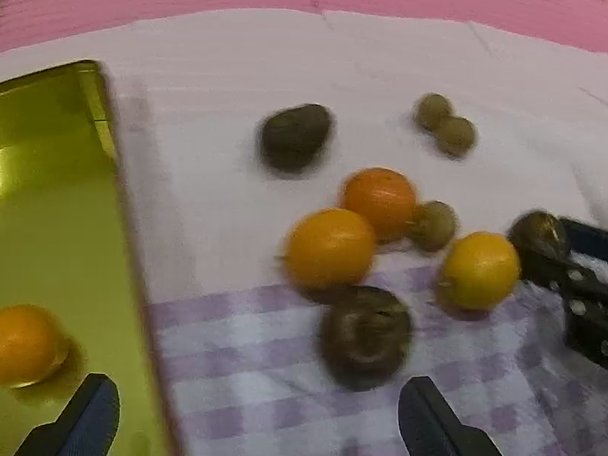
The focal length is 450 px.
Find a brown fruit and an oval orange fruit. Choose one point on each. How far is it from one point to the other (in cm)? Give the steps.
Brown fruit: pixel (432, 228), depth ≈ 21.0 cm
Oval orange fruit: pixel (330, 248), depth ≈ 18.7 cm
Gap across the image ≈ 5.7 cm
Depth gap = 21.0 − 18.7 = 2.3 cm
Total distance = √(gap across the image² + depth gap²) = √(5.7² + 2.3²) = 6.1 cm
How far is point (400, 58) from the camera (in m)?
0.31
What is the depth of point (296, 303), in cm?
20.5
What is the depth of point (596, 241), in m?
0.20
